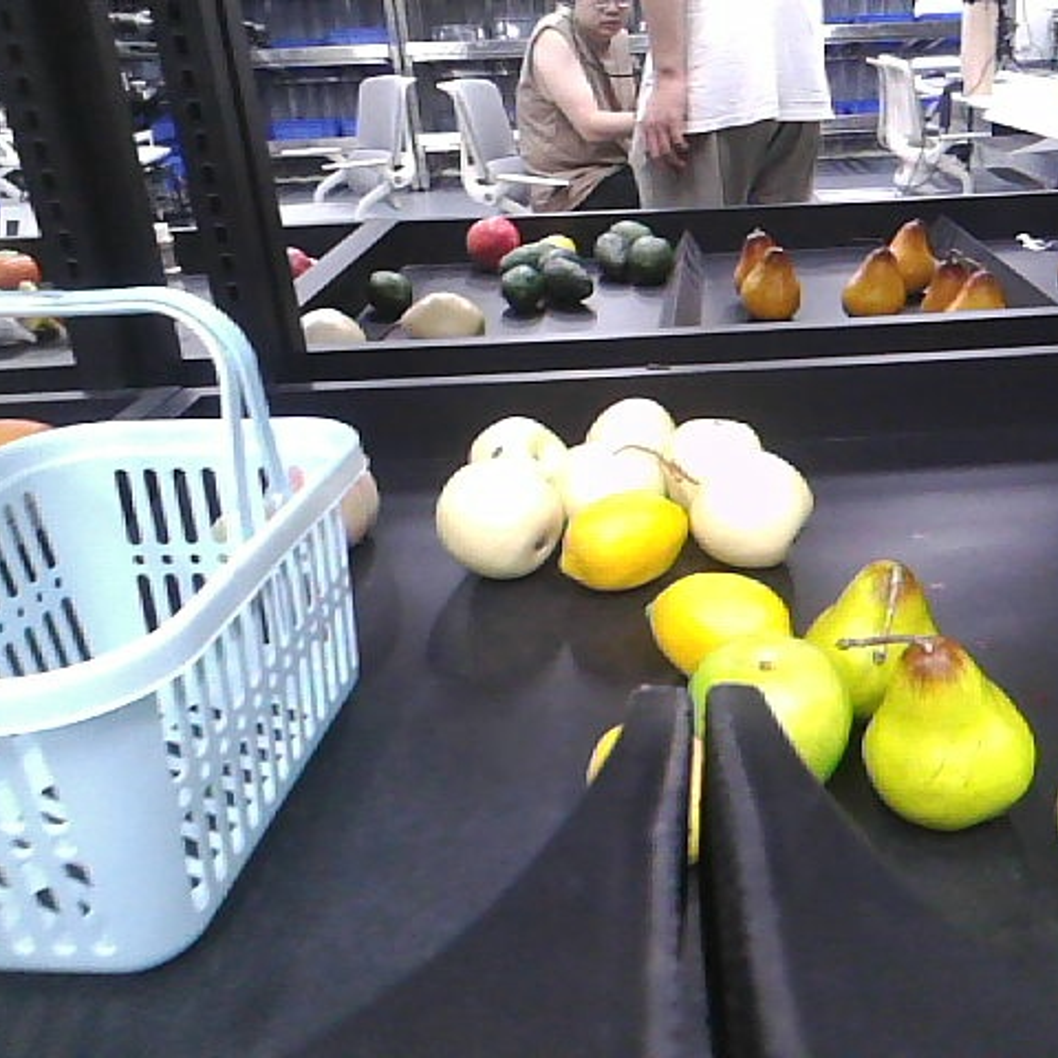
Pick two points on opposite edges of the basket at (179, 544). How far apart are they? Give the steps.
Real size ~ 27.5 cm
Endpoints: (179, 292), (179, 953)
Size in the image = 953 - 292 = 661 px
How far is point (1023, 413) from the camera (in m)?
0.994
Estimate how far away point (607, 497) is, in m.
0.752
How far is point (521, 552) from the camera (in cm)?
74.2
